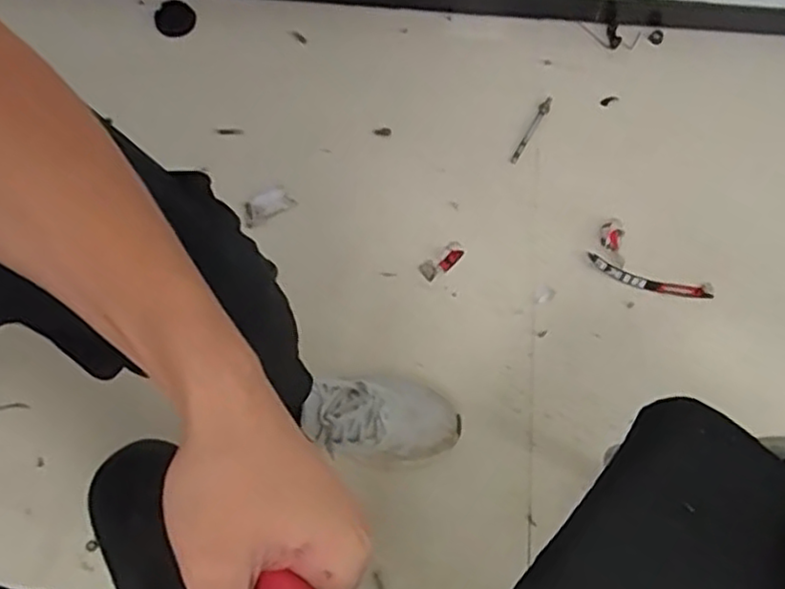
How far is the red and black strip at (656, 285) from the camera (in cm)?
92.6
